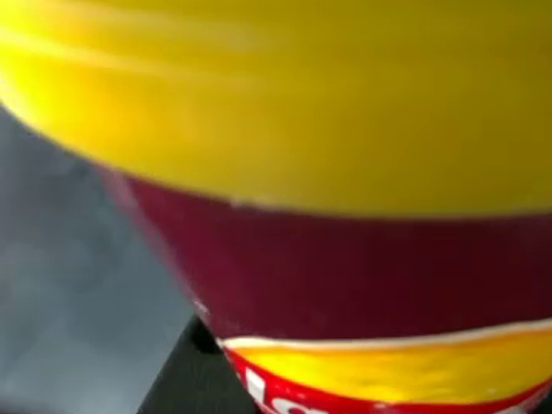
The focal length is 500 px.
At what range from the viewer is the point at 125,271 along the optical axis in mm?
285

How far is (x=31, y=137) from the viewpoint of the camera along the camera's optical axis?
36.1 cm

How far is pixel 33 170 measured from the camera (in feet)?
1.125

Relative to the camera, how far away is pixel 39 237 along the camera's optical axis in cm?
30.9

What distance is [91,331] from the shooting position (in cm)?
26.7

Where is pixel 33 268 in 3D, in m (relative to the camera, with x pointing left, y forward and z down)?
(0.134, 0.296, 0.035)

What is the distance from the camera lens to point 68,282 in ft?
0.942

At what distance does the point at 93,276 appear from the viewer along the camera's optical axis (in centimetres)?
28.6

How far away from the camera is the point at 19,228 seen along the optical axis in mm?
316

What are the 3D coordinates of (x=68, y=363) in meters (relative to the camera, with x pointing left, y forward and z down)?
(0.101, 0.259, 0.077)

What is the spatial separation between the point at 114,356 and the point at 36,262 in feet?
0.266

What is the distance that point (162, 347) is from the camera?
25.4 cm

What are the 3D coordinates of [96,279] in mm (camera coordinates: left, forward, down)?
(96, 285, 39)
